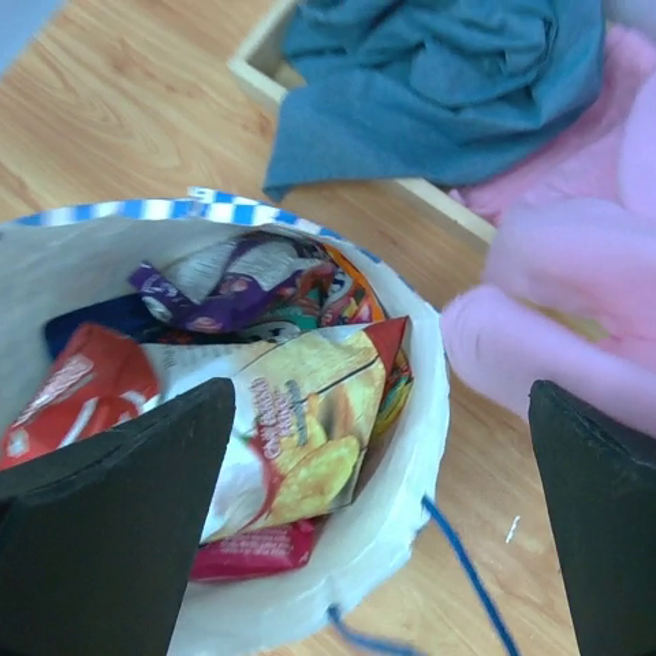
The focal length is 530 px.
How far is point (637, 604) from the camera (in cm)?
8.3
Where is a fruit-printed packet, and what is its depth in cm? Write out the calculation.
Position in the image: (310, 390)
Edge pixels: (276, 343), (294, 521)
Span in pixels = √((294 - 276)² + (521 - 343)²) = 179 px
True span ≈ 11.6 cm
Depth = focal length × true span / span in pixels = 530 × 11.6 / 179 = 34.3 cm
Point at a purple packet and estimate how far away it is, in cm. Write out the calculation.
Position in the image: (216, 290)
Edge pixels: (148, 308), (327, 258)
Span in pixels = √((327 - 148)² + (308 - 258)²) = 186 px
True span ≈ 14.4 cm
Depth = focal length × true span / span in pixels = 530 × 14.4 / 186 = 41.0 cm
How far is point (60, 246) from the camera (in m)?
0.300
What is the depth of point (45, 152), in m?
0.567
